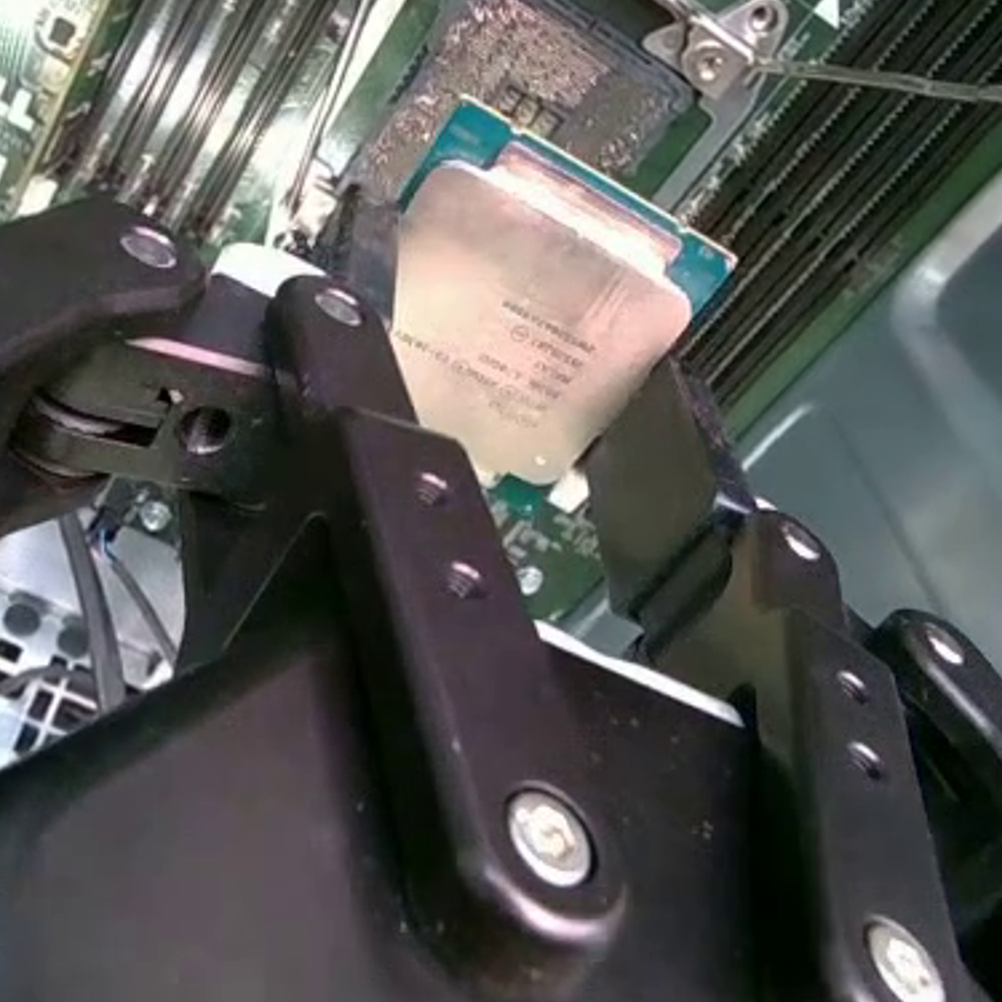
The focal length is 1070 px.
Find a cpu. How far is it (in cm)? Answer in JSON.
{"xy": [541, 321], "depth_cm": 14.7}
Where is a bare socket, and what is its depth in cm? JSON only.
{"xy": [543, 65], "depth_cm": 21.1}
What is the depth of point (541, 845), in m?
0.061
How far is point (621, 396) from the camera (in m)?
0.154
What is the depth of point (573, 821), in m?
0.064
